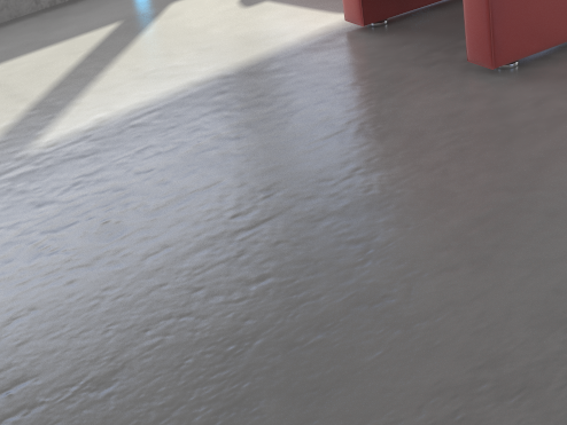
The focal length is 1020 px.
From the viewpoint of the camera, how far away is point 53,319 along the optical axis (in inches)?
124

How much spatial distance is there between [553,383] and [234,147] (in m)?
1.91

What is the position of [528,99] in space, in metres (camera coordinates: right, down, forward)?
(0.99, -0.46, 4.12)

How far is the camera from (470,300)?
2915 mm

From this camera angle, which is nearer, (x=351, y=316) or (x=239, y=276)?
(x=351, y=316)

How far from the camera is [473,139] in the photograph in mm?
3862

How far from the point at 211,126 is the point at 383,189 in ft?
3.41

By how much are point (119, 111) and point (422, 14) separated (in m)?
1.72

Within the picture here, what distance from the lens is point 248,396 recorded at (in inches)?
105

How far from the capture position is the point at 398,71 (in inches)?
182

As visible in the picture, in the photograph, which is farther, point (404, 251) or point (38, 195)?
point (38, 195)

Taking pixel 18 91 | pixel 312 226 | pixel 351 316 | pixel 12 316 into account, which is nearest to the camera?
pixel 351 316

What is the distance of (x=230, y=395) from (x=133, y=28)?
11.8 feet

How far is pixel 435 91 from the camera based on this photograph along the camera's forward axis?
4339 millimetres

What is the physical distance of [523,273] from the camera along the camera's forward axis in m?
3.00

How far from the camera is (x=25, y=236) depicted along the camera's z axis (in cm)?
366

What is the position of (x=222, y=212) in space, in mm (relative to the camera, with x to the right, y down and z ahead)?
(-218, -1, 3614)

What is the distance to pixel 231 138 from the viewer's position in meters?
4.20

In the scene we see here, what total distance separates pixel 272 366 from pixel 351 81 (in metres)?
2.10

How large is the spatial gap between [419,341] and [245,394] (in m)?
0.49

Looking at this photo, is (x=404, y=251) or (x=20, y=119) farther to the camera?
(x=20, y=119)

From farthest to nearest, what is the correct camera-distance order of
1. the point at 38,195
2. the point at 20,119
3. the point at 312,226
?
1. the point at 20,119
2. the point at 38,195
3. the point at 312,226

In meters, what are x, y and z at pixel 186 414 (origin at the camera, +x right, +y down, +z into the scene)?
(-0.25, 0.52, 2.64)
